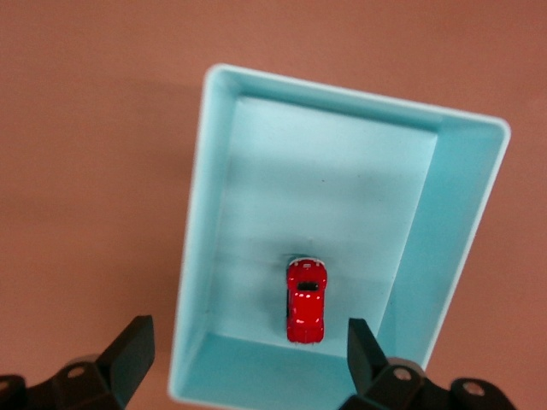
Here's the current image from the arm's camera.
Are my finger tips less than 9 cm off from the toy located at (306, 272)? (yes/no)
no
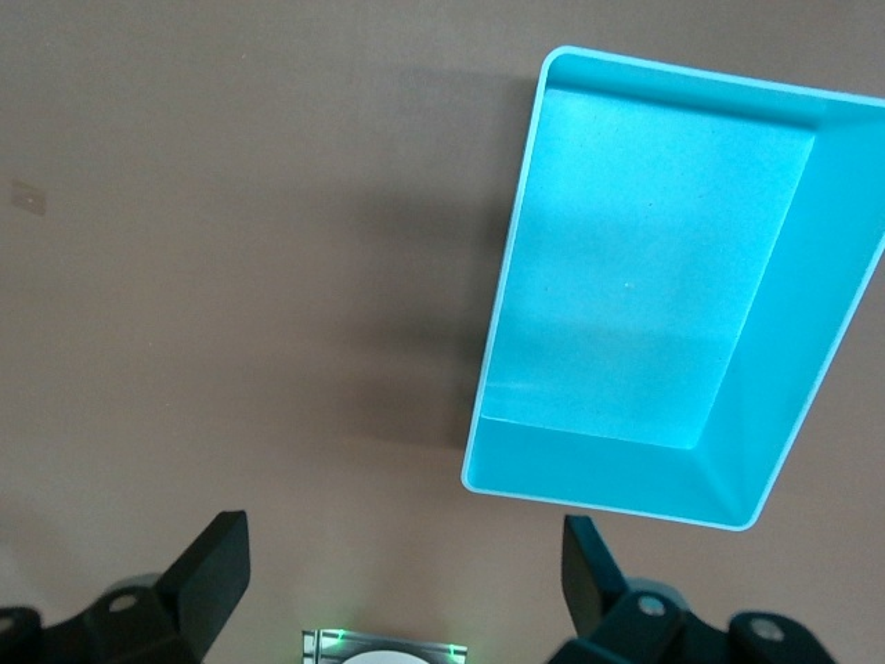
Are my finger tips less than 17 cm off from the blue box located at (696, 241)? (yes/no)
no
